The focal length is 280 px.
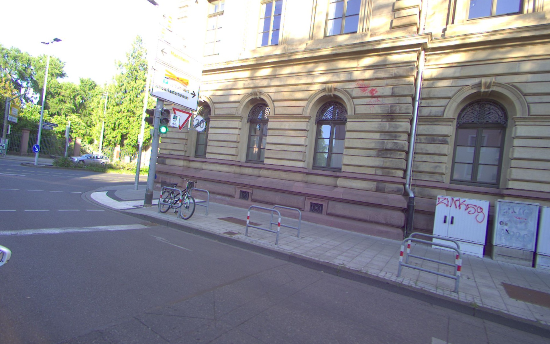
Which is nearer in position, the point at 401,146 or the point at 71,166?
the point at 401,146

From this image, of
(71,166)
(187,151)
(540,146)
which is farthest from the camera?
(71,166)

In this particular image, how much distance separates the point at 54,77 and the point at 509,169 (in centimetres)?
7969

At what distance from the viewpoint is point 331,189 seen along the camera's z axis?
980 cm

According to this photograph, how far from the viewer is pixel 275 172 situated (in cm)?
1063

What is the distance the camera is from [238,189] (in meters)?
11.5

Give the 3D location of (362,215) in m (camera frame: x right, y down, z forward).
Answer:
(2.68, 1.06, 8.76)

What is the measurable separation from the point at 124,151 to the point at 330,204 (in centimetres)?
4385

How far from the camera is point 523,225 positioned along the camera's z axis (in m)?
6.73

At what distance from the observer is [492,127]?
321 inches

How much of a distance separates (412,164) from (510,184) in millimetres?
2387

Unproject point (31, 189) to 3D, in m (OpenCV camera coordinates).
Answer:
(-9.34, 0.34, 10.78)

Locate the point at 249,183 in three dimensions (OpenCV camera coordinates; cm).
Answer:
(-104, 15, 1101)

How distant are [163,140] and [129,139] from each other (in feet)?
114

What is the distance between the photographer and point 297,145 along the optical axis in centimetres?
1024

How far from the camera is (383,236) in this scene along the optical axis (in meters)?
8.34

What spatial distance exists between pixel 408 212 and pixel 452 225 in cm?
128

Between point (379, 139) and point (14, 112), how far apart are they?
3546 centimetres

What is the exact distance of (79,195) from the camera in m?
11.2

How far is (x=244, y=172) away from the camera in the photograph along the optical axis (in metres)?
11.8

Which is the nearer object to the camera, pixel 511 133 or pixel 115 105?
pixel 511 133

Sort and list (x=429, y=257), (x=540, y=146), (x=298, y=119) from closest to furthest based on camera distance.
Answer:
(x=429, y=257)
(x=540, y=146)
(x=298, y=119)
